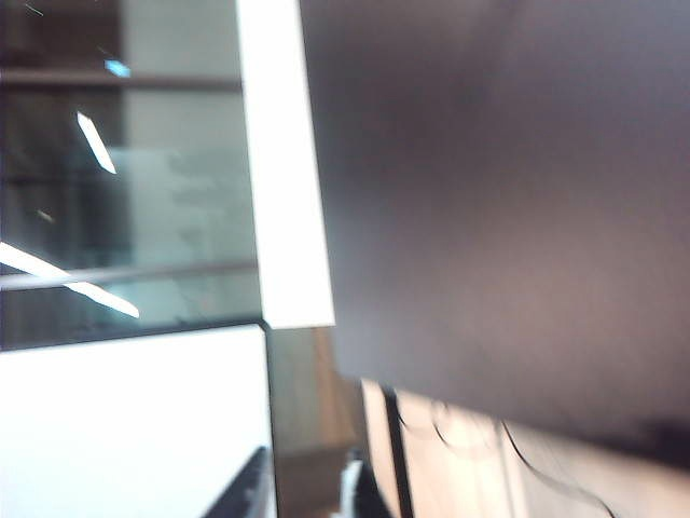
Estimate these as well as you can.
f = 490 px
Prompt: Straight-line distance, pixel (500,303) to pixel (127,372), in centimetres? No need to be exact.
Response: Roughly 130 centimetres

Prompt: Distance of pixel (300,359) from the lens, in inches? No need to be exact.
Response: Roughly 96 inches

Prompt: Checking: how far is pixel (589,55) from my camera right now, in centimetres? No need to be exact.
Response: Roughly 9 centimetres

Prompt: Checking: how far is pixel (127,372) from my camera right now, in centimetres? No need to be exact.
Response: Roughly 124 centimetres

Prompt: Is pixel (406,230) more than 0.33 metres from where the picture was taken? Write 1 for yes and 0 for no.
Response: 0

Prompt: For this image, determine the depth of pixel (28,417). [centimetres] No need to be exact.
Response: Roughly 100 centimetres

